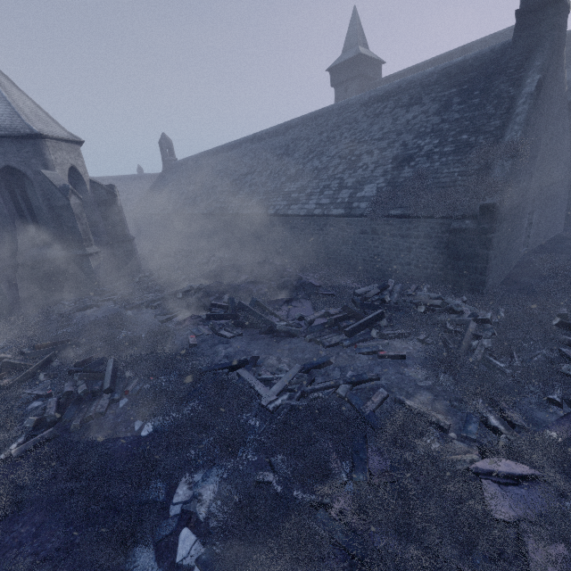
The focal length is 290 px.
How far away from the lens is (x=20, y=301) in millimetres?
12828

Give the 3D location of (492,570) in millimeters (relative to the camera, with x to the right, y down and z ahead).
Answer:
(2231, 3079, 3084)

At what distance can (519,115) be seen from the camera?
9.66m

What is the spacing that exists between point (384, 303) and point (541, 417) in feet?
16.3

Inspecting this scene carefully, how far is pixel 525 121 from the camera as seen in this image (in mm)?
9492

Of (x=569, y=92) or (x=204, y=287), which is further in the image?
(x=569, y=92)

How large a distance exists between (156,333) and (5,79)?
47.4ft

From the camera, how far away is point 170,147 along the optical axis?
4144 cm

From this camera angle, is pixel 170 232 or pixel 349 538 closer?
pixel 349 538

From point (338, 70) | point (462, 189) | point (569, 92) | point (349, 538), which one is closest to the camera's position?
point (349, 538)

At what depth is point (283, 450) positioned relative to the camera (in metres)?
4.67

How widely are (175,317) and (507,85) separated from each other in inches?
609

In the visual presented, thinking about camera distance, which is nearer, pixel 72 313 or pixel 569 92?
pixel 72 313

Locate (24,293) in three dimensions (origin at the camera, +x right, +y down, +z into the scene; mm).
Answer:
(-12004, 349, 13133)

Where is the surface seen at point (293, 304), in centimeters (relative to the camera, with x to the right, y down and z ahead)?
(30, 69, 1024)

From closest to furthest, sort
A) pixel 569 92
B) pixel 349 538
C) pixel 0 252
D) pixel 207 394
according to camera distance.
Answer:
pixel 349 538 → pixel 207 394 → pixel 0 252 → pixel 569 92

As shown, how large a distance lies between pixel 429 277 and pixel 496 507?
8605 millimetres

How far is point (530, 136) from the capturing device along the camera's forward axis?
10055mm

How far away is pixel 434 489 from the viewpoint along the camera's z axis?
12.9 feet

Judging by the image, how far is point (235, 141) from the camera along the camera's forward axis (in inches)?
1123

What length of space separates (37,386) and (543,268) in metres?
18.1

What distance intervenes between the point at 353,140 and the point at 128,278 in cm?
1419

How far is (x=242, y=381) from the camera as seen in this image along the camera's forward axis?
6.68 m
